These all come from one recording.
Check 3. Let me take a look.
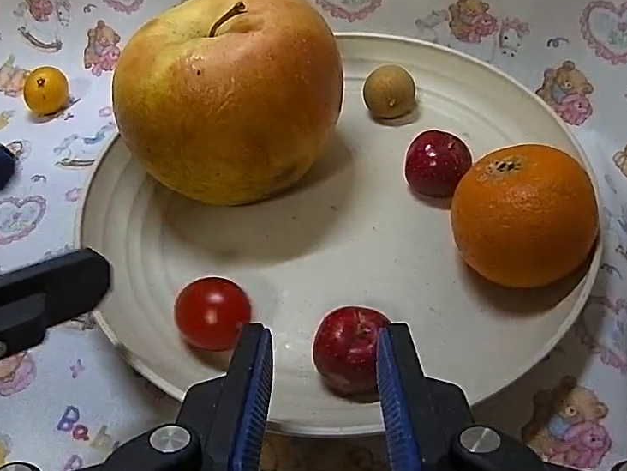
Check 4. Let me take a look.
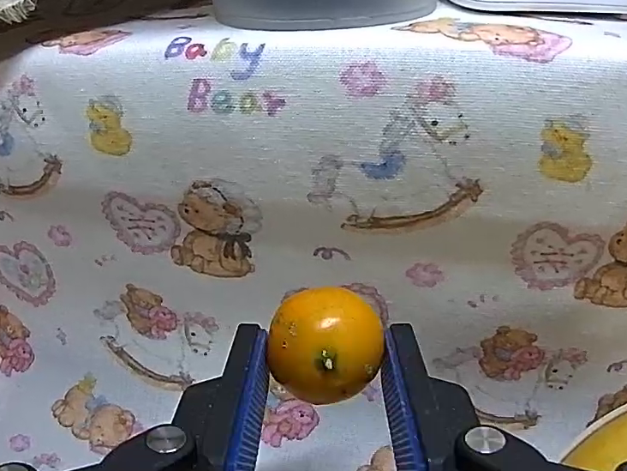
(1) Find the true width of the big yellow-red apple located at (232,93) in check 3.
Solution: 8.0 centimetres
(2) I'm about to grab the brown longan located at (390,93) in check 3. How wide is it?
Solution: 2.4 centimetres
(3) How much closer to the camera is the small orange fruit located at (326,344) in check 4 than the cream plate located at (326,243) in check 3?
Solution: 8.5 centimetres
